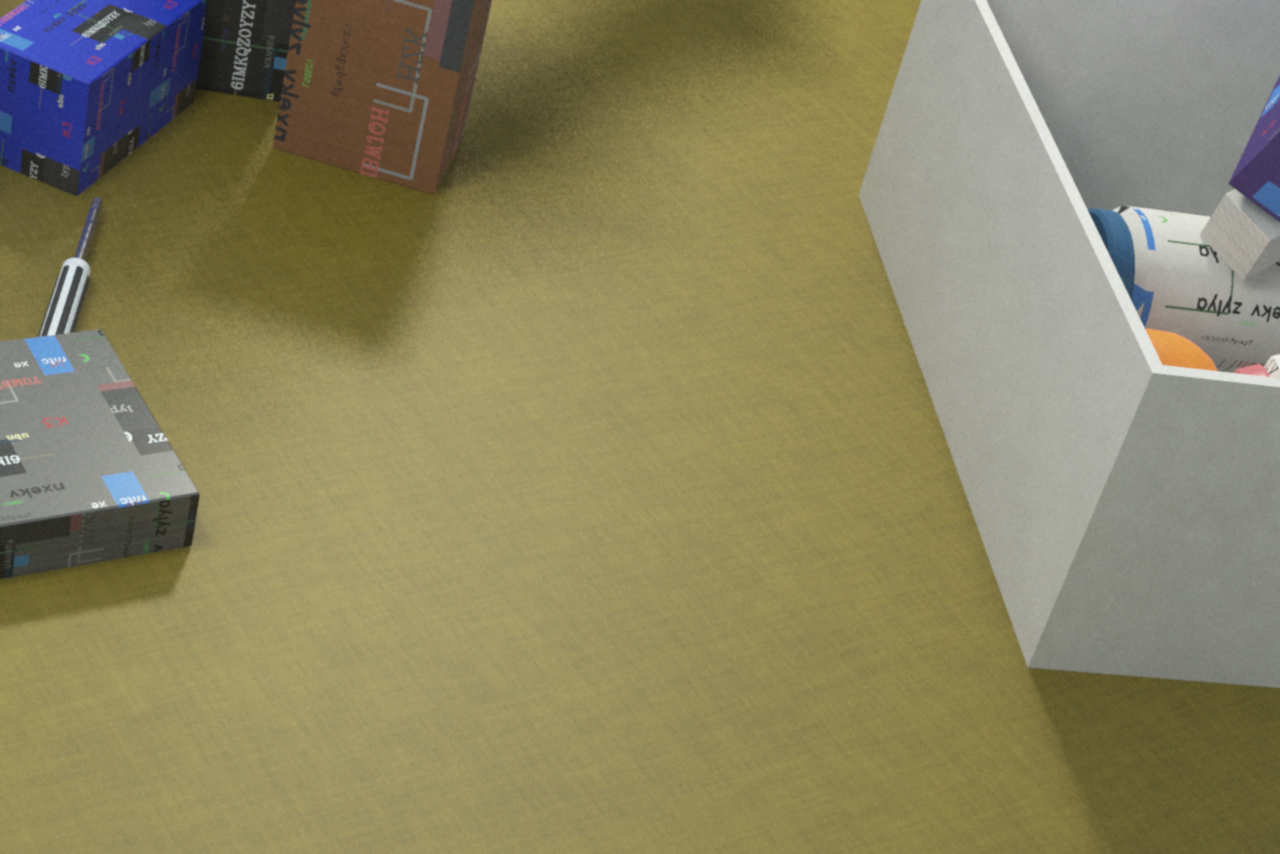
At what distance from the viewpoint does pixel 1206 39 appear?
1.437m

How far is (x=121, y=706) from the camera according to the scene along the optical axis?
1.019 metres

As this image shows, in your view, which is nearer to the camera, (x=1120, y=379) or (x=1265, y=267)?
(x=1120, y=379)

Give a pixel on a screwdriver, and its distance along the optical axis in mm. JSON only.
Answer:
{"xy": [71, 282], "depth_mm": 1215}

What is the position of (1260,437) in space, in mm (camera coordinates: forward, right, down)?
(1099, 268, 5)

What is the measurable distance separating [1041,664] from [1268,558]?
0.113 meters

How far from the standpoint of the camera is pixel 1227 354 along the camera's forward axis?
136.0 cm

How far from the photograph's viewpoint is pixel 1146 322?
4.392 feet

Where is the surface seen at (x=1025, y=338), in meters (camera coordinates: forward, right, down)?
(1.210, 0.183, -0.042)

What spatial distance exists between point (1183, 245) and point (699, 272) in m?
0.257

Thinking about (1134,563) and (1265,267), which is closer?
(1134,563)

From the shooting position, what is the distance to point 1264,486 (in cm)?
111.7

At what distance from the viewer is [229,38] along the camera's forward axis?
1.390 metres

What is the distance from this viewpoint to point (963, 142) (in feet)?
4.325

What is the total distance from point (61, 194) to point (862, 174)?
473 mm

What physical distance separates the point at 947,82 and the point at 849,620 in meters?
0.335

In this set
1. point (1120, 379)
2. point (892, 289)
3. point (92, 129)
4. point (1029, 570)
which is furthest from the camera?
point (892, 289)

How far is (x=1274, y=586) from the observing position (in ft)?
3.793
